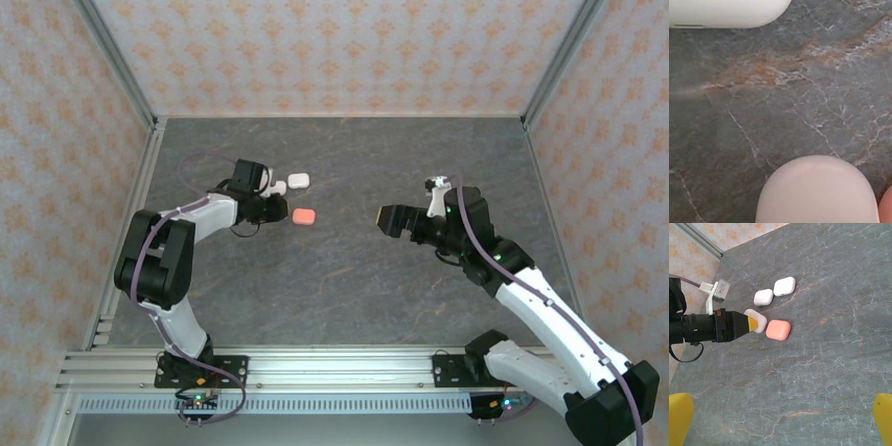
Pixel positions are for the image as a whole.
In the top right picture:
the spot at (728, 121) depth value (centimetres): 11.8
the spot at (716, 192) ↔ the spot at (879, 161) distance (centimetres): 5.3
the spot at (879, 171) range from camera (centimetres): 13.0
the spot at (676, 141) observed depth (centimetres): 11.4
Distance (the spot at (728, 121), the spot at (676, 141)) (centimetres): 1.5
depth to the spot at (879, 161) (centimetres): 13.0
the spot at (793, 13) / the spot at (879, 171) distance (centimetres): 5.8
